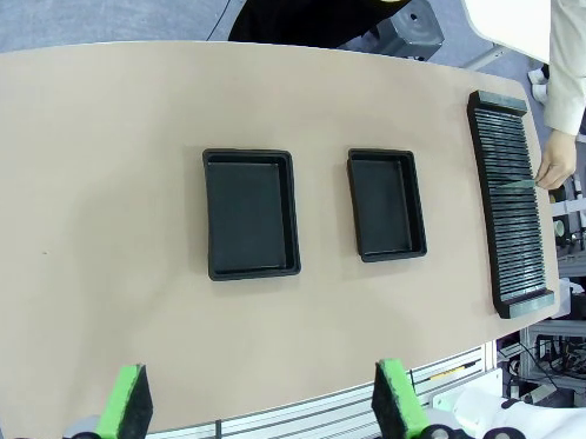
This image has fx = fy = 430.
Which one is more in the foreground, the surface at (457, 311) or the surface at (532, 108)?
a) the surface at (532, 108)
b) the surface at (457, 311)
b
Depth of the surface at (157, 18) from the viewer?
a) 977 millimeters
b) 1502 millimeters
b
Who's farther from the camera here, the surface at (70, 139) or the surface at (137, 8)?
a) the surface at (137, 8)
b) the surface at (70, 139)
a
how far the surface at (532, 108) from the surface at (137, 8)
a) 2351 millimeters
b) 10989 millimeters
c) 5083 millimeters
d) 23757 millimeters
a
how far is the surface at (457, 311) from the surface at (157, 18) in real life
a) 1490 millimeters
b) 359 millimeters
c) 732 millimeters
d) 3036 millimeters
a
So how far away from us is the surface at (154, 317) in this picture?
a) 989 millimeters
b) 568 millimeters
b
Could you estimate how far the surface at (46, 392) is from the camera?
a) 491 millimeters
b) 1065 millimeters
a
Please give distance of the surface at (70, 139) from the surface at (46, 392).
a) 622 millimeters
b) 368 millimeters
b
